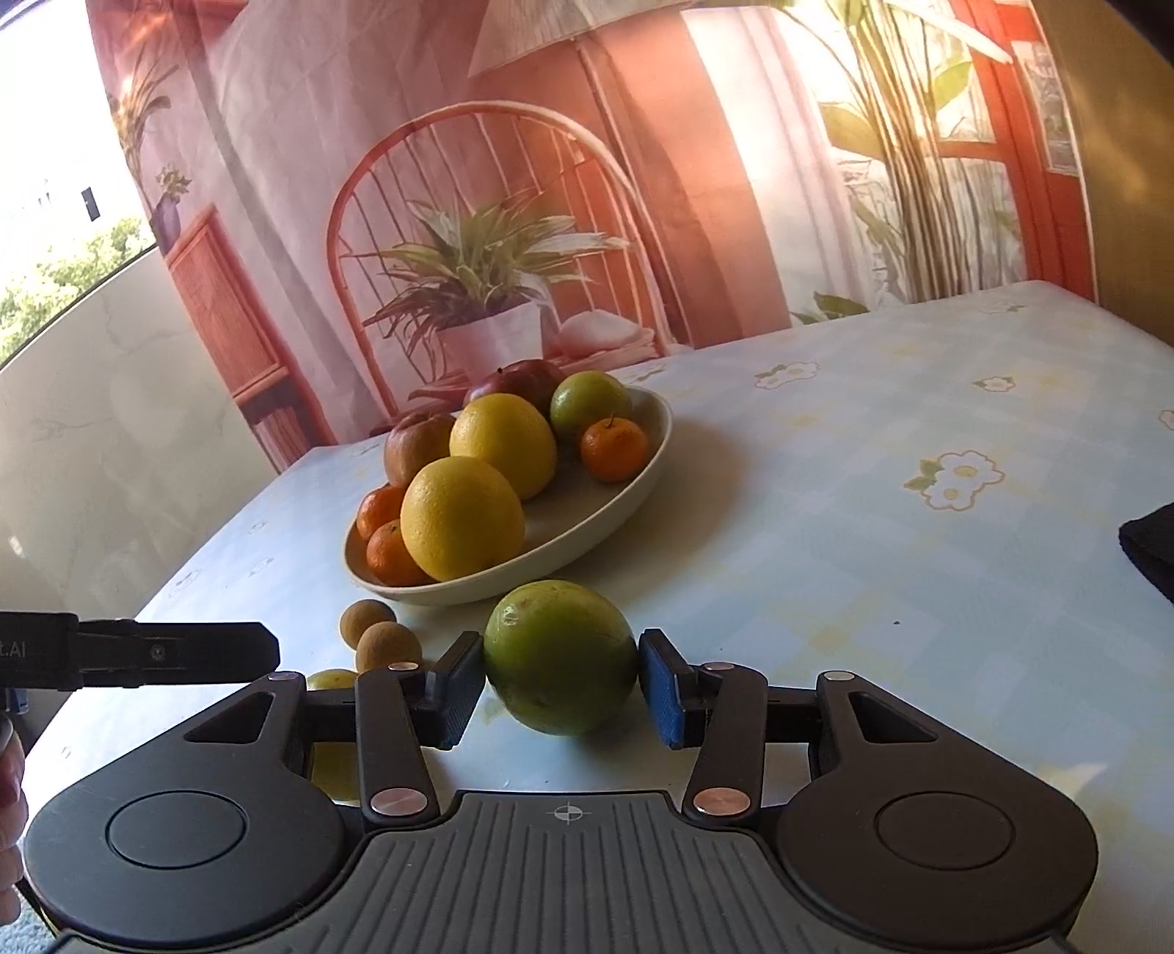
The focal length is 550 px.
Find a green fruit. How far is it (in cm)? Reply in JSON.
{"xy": [562, 657], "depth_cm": 12.7}
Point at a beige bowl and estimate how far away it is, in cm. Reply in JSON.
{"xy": [646, 478], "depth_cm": 23.6}
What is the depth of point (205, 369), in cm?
91.2
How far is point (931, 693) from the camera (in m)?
0.122
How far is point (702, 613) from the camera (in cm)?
18.9
